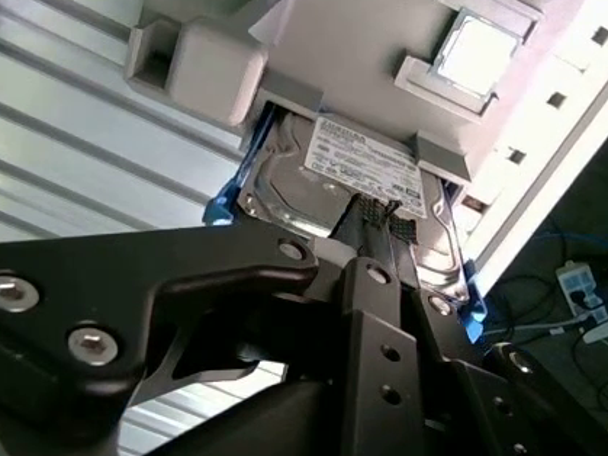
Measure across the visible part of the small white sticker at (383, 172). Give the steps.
Physical size ~ 6.0 cm
Opposite edges: (312, 141), (422, 190)
Apparent size = sqrt((422 - 312)**2 + (190 - 141)**2) = 120 px
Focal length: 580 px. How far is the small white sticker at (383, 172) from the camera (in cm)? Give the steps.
Depth = focal length * physical size / apparent size = 580 * 6.0 / 120 = 29.0 cm
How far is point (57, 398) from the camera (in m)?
0.066
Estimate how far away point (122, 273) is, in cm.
8.5
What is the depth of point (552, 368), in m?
1.479
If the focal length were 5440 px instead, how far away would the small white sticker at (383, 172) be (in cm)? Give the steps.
Depth = focal length * physical size / apparent size = 5440 * 6.0 / 120 = 272.0 cm
